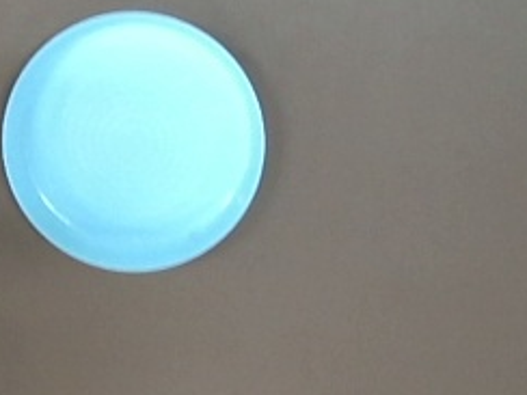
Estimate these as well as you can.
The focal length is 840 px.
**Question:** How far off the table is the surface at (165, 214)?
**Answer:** 0.0 inches

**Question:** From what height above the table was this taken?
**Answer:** 23.4 inches

